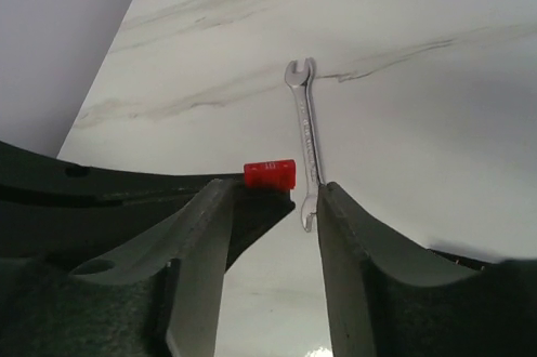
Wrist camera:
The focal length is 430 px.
> How far is it, along the gripper's heading, from the fingertips to the wrench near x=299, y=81? Round it.
20 centimeters.
> How far is it, along the gripper's heading, from the fingertips to the red fuse? Round it.
1 centimeter.
> For alignment with the wrench, is a left correction of the hand required? (yes/no)
No
